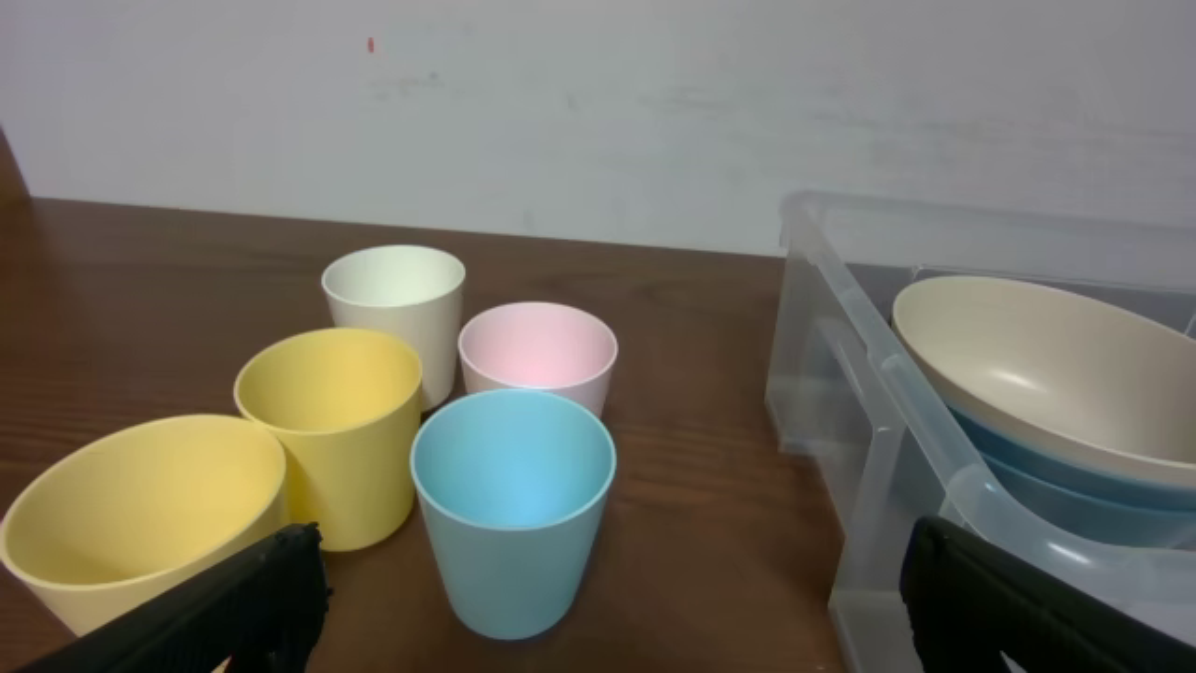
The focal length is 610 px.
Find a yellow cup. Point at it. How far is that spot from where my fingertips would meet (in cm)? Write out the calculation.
Where the fingertips would meet: pixel (596, 553), depth ≈ 9.5 cm
Yellow cup: pixel (326, 389), depth ≈ 29.6 cm
Forward = object depth - fingertip depth = 29.6 - 9.5 = 20.1 cm
Right of the fingertips ≈ -13.5 cm
Down from the fingertips ≈ -0.8 cm
Straight-line distance = √(forward² + right² + down²) = √(20.1² + (-13.5)² + (-0.8)²) = 24.2 cm
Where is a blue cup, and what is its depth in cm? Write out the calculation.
Position in the image: (512, 451)
Edges: (494, 391), (556, 622)
Size in pixels = √((556 - 494)² + (622 - 391)²) = 239 px
True size ≈ 10.0 cm
Depth = focal length · true size / size in pixels = 610 · 10.0 / 239 = 25.5 cm
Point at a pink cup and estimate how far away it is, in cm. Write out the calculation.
Position in the image: (533, 344)
Edges: (460, 338), (611, 365)
Size in pixels = √((611 - 460)² + (365 - 338)²) = 153 px
True size ≈ 7.6 cm
Depth = focal length · true size / size in pixels = 610 · 7.6 / 153 = 30.3 cm
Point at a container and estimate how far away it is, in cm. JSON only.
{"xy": [894, 234], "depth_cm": 37.1}
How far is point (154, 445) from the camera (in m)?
0.225
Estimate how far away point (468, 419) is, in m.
0.255
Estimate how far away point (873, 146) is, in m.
0.557
